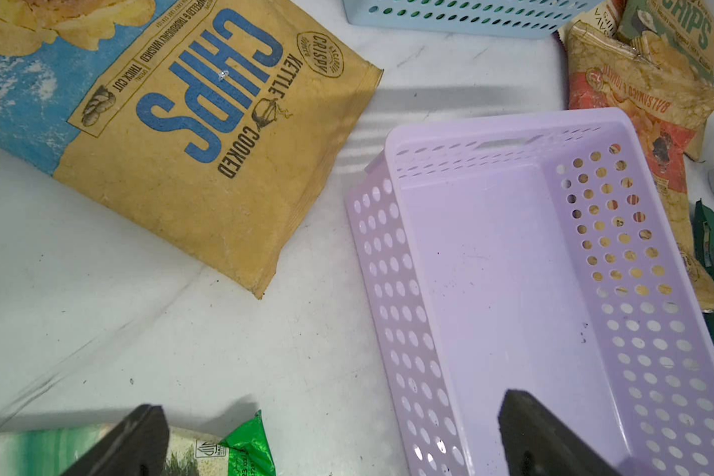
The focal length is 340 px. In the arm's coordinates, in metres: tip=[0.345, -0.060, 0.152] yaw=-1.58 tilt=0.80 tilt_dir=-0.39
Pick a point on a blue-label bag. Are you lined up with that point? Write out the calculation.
Blue-label bag: pixel (181, 121)
Going straight down, the gripper lands at: (238, 362)
Offset right in the image ≈ -0.047 m
Offset up in the image ≈ 0.139 m
Image right, in the arm's axes = (cos(yaw), sin(yaw)) = (cos(-1.58), sin(-1.58)) = (-0.009, -1.000)
Image up, in the arm's axes = (-sin(yaw), cos(yaw)) = (1.000, -0.009)
Move = offset right × image right + offset up × image up = -0.047 × (-0.009, -1.000) + 0.139 × (1.000, -0.009) = (0.139, 0.046) m
Goal = tip + move = (0.345, -0.060) + (0.139, 0.046) = (0.484, -0.014) m
Distance to move = √(0.139² + 0.046²) = 0.146 m
Lined up (within 0.02 m)? 0.146 ≥ 0.02, so no
